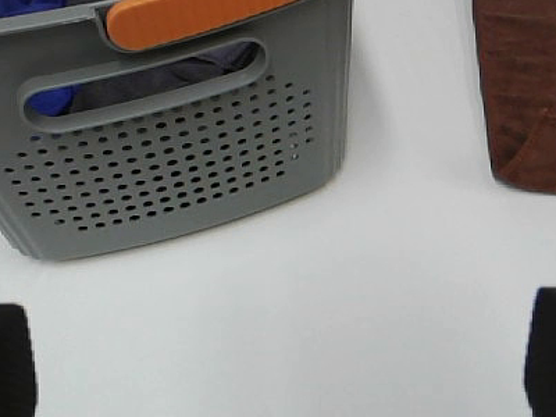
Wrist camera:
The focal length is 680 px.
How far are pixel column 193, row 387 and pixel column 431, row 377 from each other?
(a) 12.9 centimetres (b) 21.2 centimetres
a

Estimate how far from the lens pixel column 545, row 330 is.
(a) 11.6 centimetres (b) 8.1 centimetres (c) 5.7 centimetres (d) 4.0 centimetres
a

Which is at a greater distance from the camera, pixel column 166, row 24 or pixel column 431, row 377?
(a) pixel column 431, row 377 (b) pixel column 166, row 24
a

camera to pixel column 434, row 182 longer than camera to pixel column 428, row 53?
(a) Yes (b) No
b

